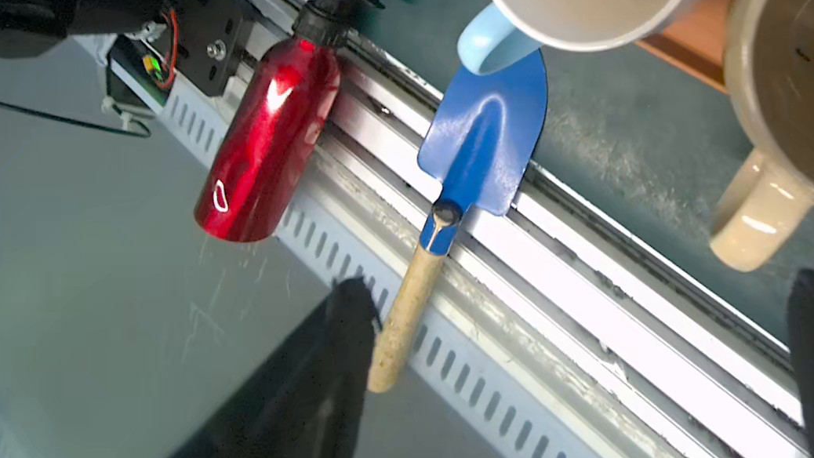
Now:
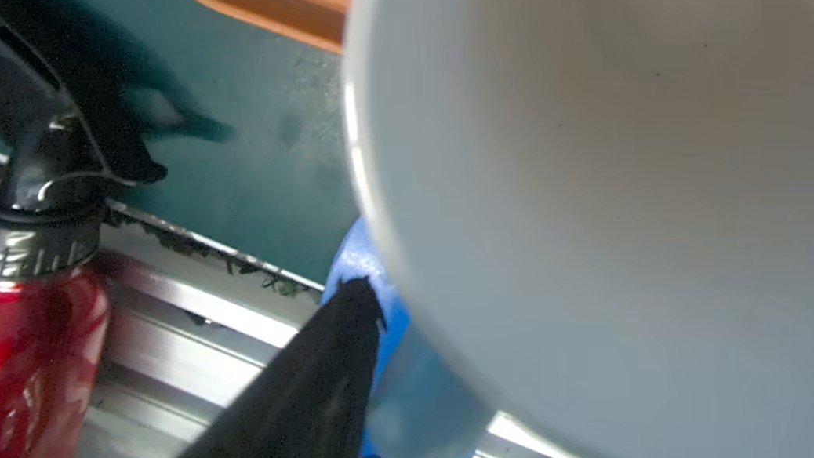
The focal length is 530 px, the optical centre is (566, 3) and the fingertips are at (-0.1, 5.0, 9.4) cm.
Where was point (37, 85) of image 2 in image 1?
out of view
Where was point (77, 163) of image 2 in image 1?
out of view
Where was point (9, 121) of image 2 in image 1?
out of view
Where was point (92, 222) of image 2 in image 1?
[345, 29]
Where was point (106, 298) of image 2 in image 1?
[340, 79]
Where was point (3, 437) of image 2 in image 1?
[290, 121]
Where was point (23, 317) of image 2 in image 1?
[310, 65]
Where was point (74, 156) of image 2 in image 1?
out of view
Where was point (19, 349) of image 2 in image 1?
[304, 80]
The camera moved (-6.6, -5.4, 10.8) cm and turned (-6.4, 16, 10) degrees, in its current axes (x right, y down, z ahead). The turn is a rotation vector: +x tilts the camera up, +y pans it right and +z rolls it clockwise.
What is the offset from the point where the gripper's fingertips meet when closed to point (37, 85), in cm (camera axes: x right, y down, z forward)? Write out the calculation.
In image 1: out of view, so can't triangulate
Depth by eye ≈ 16.0 cm
Right of the camera ≈ -16.1 cm
Down from the camera ≈ 2.4 cm
Offset = (right, down, depth) - fingertips = (-16.1, 2.4, 16.0) - (-0.1, 5.0, 9.4) = (-16.0, -2.6, 6.6) cm
Would the fingertips close on that exact spot? no
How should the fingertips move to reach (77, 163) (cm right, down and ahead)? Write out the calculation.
In image 1: out of view, so can't triangulate
Depth by eye ≈ 15.9 cm
Right of the camera ≈ -14.8 cm
Down from the camera ≈ 4.5 cm
Offset = (right, down, depth) - fingertips = (-14.8, 4.5, 15.9) - (-0.1, 5.0, 9.4) = (-14.7, -0.5, 6.5) cm
Would the fingertips close on that exact spot? no
